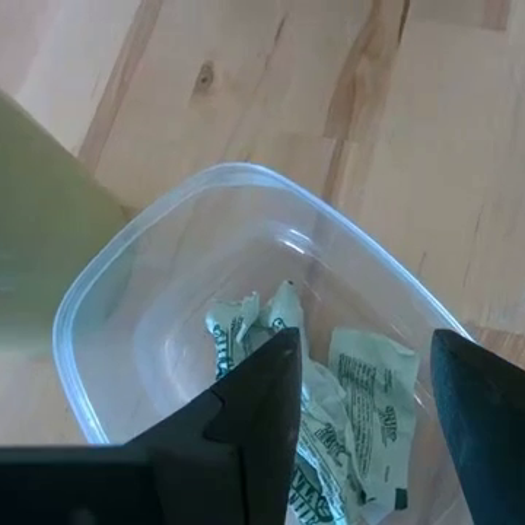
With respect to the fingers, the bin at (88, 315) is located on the left.
